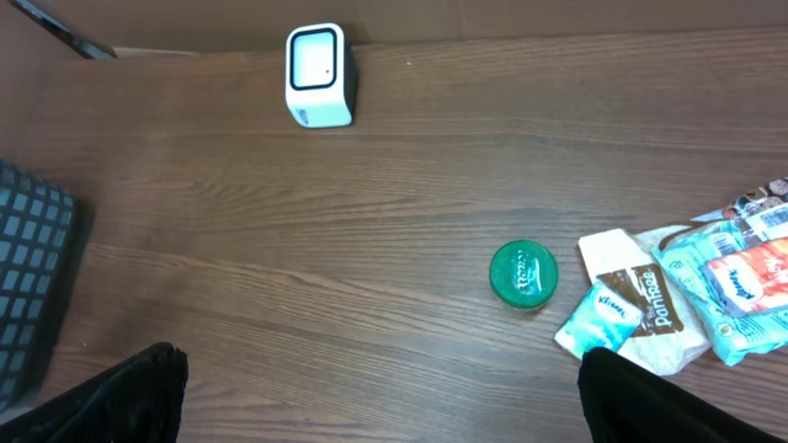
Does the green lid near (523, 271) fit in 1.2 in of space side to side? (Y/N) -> N
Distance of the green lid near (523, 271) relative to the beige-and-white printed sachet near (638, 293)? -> 4.9 in
